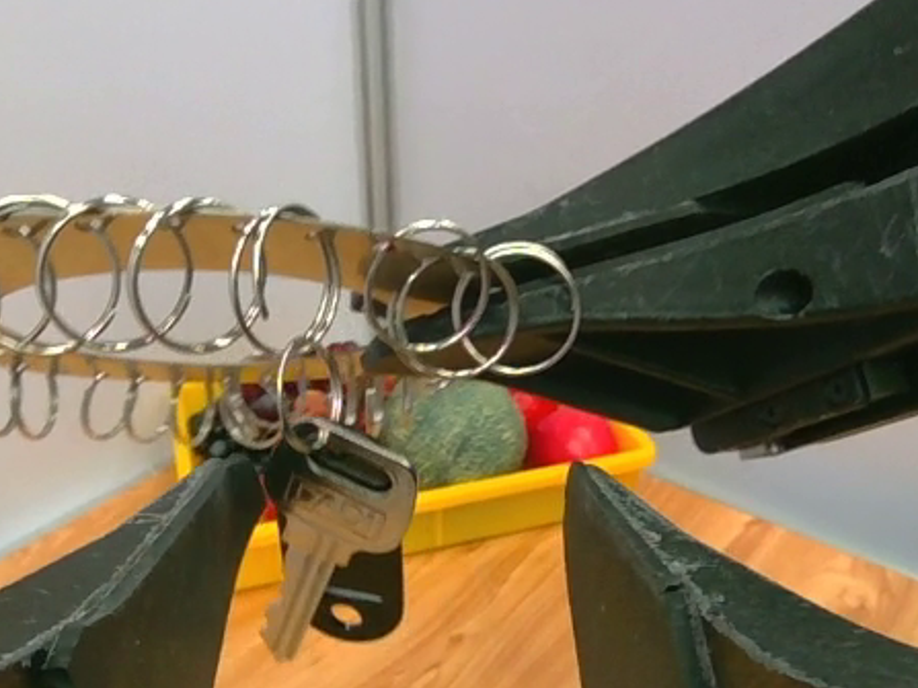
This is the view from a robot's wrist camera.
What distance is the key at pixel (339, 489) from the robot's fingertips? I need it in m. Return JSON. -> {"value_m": 0.013}
